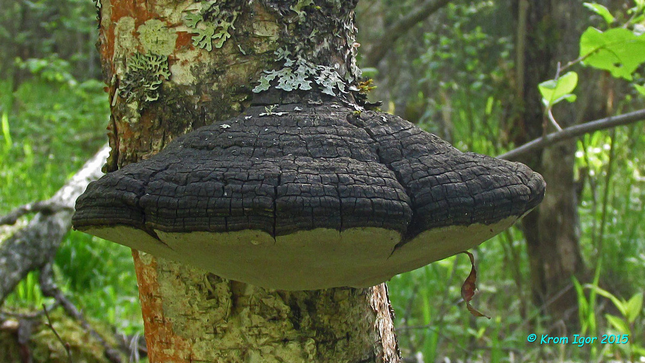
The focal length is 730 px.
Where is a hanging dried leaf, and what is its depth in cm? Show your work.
Location: (471, 288)
Opposite edges: (468, 252), (473, 316)
Apparent span = √((473 - 468)² + (316 - 252)²) = 64 px
True span ≈ 3.5 cm
Distance from the camera = focal length × true span / apparent span = 730 × 3.5 / 64 = 39.9 cm
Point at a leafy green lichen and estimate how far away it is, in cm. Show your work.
Location: (301, 76)
Opposite edges: (264, 72), (346, 80)
Apparent span = √((346 - 264)² + (80 - 72)²) = 82 px
True span ≈ 4.4 cm
Distance from the camera = focal length × true span / apparent span = 730 × 4.4 / 82 = 39.2 cm
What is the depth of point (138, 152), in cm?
40.8
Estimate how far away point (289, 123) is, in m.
0.34
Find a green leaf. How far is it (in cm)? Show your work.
Location: (559, 89)
Opposite edges: (542, 99), (577, 78)
Apparent span = √((577 - 542)² + (99 - 78)²) = 41 px
True span ≈ 3.1 cm
Distance from the camera = focal length × true span / apparent span = 730 × 3.1 / 41 = 55.2 cm
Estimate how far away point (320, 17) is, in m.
0.40
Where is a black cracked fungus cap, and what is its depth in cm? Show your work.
Location: (307, 198)
Opposite edges: (79, 204), (543, 195)
Apparent span = √((543 - 79)² + (204 - 195)²) = 464 px
True span ≈ 20.5 cm
Distance from the camera = focal length × true span / apparent span = 730 × 20.5 / 464 = 32.3 cm
